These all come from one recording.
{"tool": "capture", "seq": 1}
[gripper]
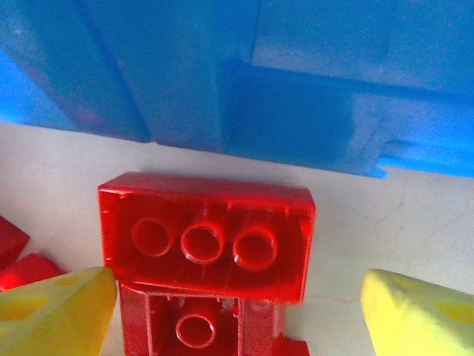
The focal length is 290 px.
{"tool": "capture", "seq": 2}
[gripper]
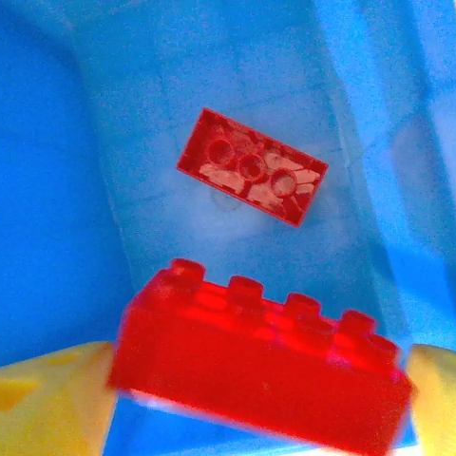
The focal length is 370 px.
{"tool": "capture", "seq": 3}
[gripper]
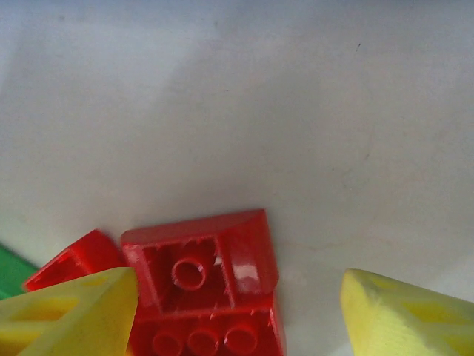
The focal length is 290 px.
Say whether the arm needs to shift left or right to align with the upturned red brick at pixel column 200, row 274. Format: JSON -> {"estimate": "left"}
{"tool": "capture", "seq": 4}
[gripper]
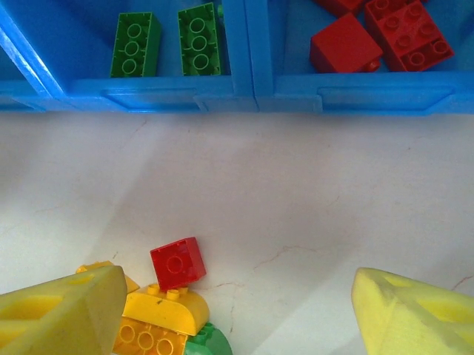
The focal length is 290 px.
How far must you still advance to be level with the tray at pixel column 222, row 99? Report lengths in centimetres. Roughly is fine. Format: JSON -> {"estimate_cm": 13}
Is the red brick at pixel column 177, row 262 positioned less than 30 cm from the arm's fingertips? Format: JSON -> {"estimate": true}
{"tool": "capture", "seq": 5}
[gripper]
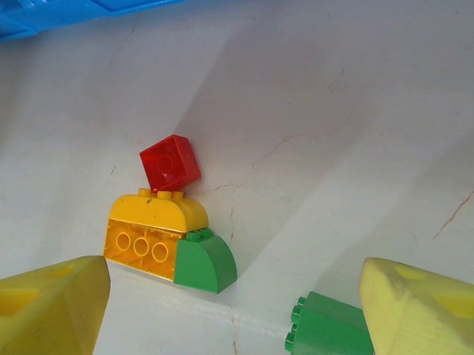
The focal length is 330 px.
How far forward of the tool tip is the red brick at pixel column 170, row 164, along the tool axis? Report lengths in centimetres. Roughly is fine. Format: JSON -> {"estimate_cm": 13}
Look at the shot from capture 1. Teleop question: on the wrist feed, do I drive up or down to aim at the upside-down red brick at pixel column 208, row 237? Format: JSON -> {"estimate": "up"}
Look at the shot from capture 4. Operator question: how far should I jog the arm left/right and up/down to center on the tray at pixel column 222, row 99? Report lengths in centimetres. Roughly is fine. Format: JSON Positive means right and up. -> {"right_cm": -1, "up_cm": 3}
